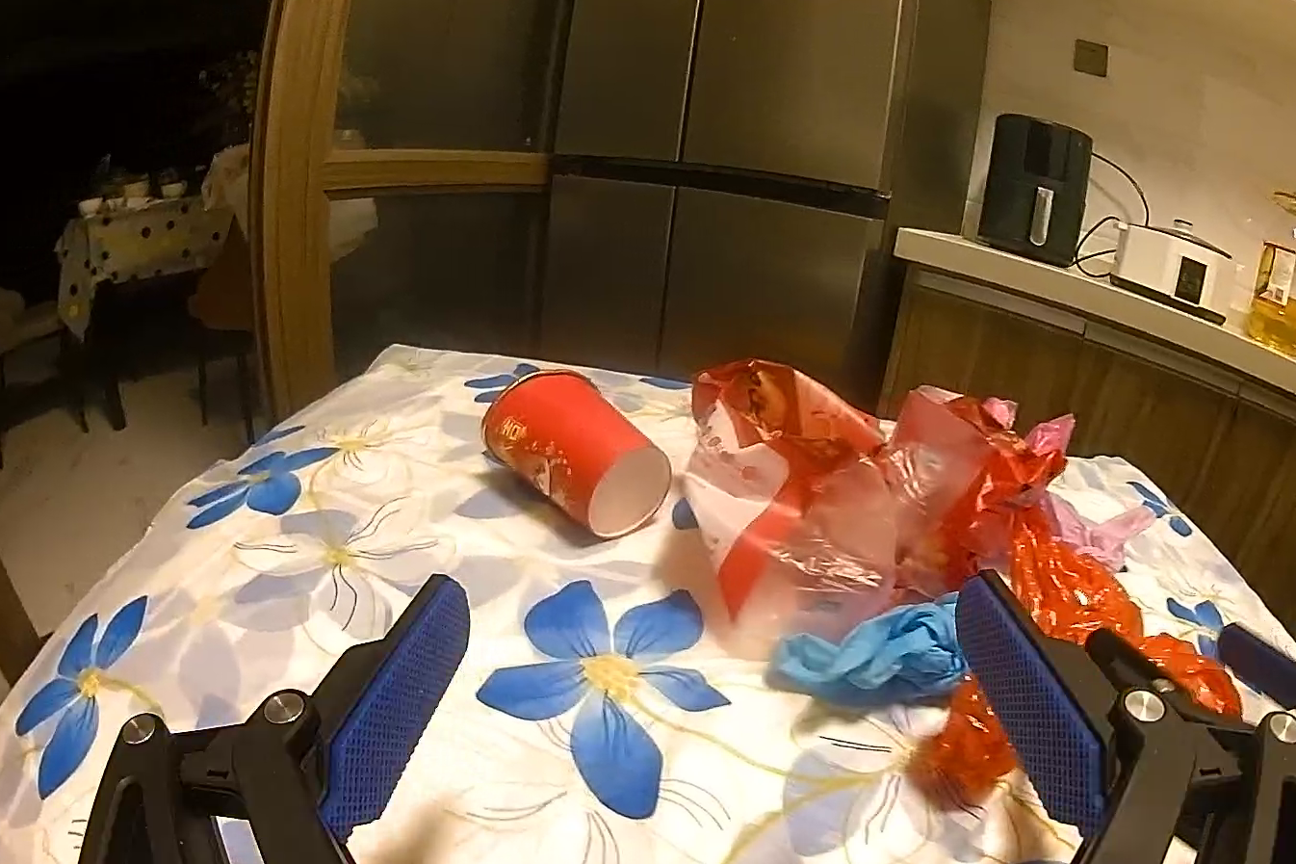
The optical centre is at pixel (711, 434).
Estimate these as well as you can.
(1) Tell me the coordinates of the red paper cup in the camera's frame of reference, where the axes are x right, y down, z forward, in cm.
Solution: (-7.9, 0.3, 28.8)
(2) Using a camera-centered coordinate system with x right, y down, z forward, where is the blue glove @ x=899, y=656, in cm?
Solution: (6.9, 8.6, 19.8)
